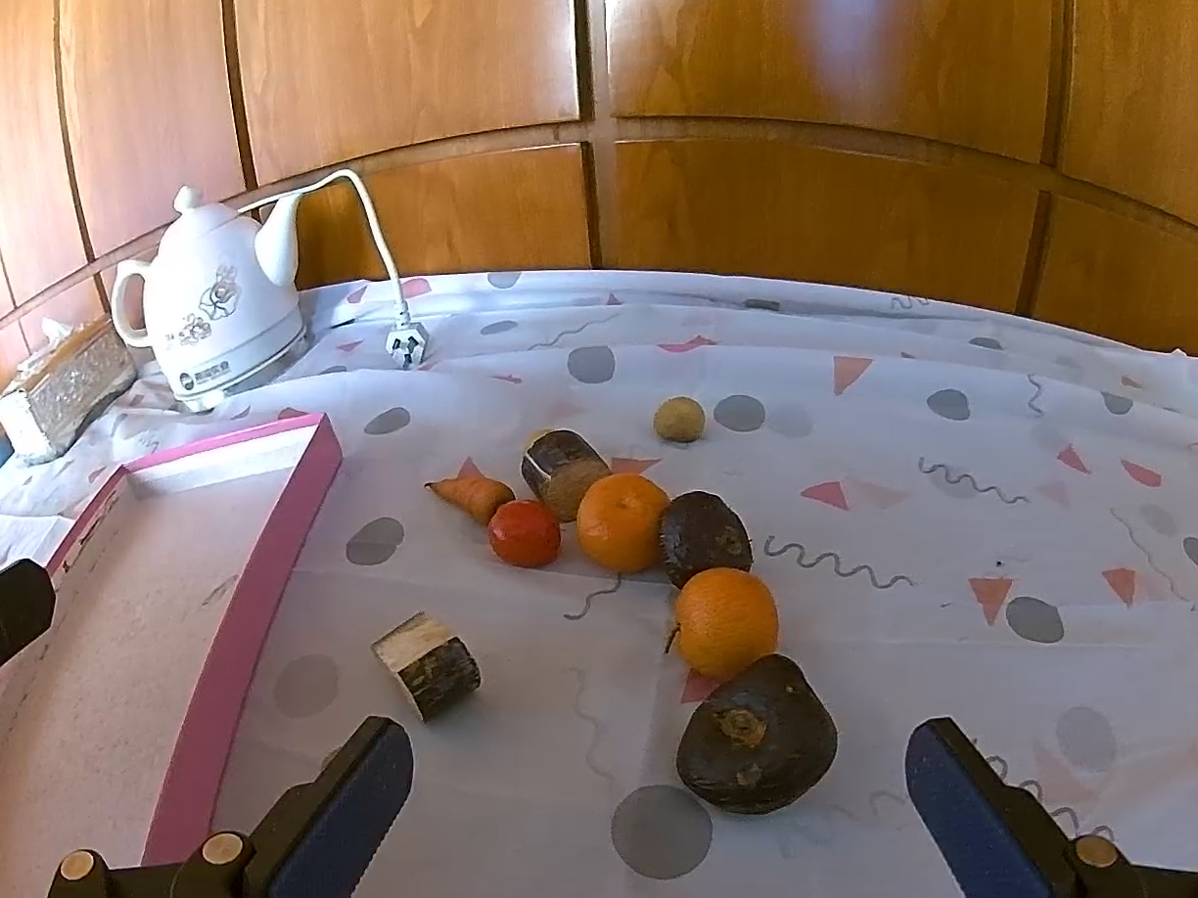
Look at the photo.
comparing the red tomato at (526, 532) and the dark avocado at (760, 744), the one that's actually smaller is the red tomato.
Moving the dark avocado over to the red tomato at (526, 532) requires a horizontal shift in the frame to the left.
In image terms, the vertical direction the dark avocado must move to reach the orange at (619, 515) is up.
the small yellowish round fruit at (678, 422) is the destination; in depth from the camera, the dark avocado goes farther
